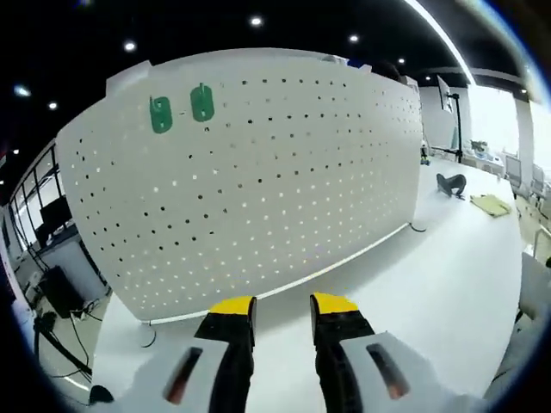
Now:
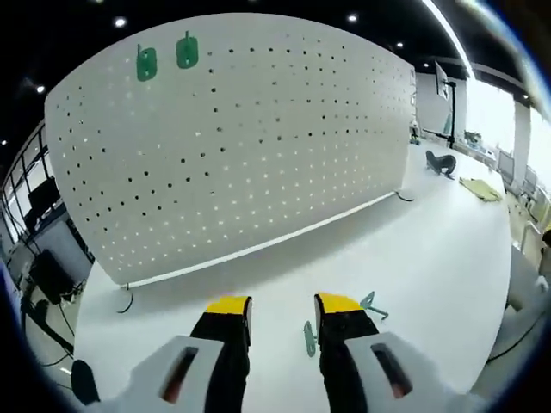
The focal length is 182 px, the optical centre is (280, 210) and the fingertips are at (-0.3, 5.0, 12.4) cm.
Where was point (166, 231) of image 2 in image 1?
[184, 266]
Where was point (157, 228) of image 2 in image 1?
[175, 262]
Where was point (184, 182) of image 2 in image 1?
[202, 219]
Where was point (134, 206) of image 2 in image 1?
[150, 240]
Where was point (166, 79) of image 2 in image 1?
[181, 130]
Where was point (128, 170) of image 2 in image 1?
[144, 205]
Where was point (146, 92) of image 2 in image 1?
[161, 142]
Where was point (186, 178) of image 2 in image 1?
[204, 215]
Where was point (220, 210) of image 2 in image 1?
[238, 246]
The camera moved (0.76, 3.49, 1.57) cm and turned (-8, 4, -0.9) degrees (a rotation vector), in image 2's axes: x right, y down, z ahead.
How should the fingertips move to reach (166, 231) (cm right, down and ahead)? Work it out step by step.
Match in image 1: (184, 266)
Lens distortion: too large to triangulate
Estimated depth ~ 22.4 cm
Right of the camera ~ -16.3 cm
Down from the camera ~ 3.0 cm
Offset = (right, down, depth) - fingertips = (-16.3, 3.0, 22.4) - (-0.3, 5.0, 12.4) = (-16.0, -2.0, 10.0) cm
Between the fingers? no
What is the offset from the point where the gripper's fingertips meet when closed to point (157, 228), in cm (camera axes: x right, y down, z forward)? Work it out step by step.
Match in image 1: (175, 262)
Lens distortion: too large to triangulate
Estimated depth ~ 21.6 cm
Right of the camera ~ -17.3 cm
Down from the camera ~ 2.5 cm
Offset = (right, down, depth) - fingertips = (-17.3, 2.5, 21.6) - (-0.3, 5.0, 12.4) = (-17.0, -2.5, 9.2) cm
Between the fingers? no
